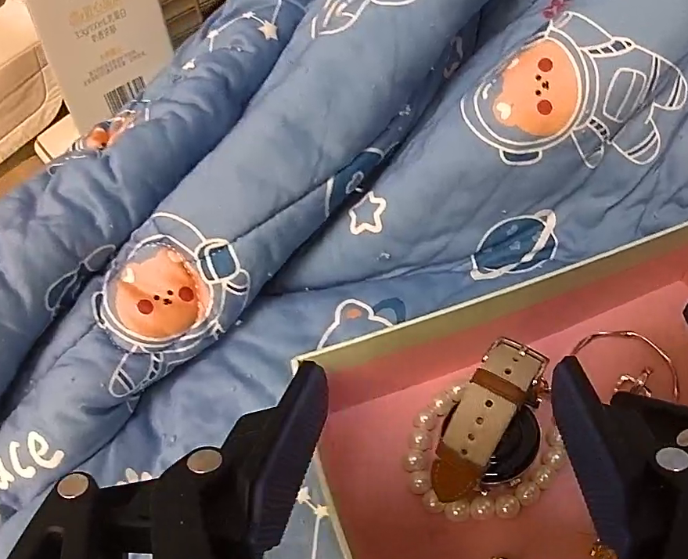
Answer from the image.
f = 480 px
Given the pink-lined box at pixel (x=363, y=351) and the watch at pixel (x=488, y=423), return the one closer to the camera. Pretty sure it's the watch.
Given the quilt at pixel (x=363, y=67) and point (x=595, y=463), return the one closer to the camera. Pretty sure it's point (x=595, y=463).
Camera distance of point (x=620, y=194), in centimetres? About 22.0 cm.
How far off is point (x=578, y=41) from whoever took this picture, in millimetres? Looks like 184 mm.
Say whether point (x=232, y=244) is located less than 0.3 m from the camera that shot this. Yes
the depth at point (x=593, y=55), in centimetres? Roughly 18.1 cm.
